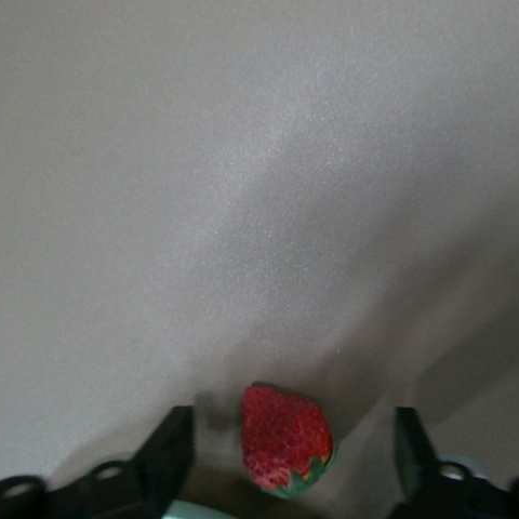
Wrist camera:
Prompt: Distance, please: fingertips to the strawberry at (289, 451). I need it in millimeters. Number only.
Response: 25

